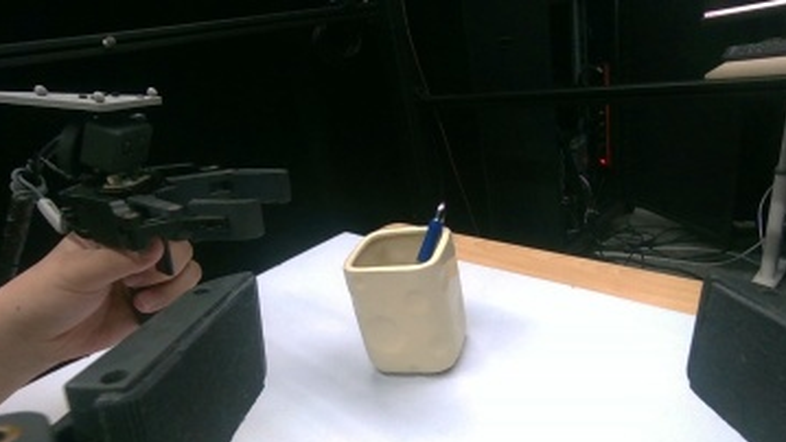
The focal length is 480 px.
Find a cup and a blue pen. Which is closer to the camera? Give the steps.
Cup: pixel (408, 300), depth ≈ 37.1 cm
Blue pen: pixel (430, 241), depth ≈ 41.5 cm
Comparison: 37.1 < 41.5
Answer: cup
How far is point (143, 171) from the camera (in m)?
0.324
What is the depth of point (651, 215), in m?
2.179
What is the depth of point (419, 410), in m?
0.375
